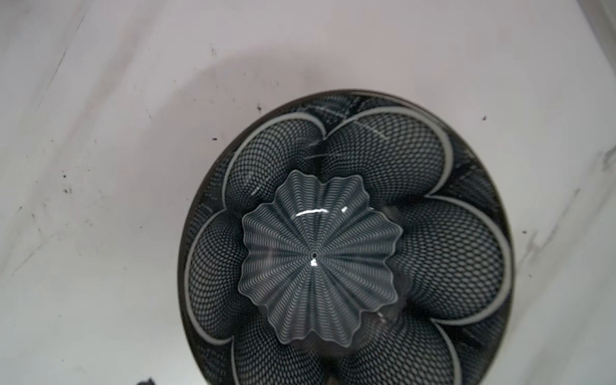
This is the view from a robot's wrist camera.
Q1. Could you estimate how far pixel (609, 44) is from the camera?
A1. 22 cm.

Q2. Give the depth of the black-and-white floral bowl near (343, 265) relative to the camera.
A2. 17 cm.

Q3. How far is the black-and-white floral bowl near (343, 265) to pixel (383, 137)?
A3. 6 cm.

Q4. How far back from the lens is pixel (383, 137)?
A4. 14 cm.

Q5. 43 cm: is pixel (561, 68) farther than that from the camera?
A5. No.

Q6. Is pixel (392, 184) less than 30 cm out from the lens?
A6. Yes.

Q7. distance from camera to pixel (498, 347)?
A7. 14 cm.

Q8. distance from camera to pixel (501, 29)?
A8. 20 cm.

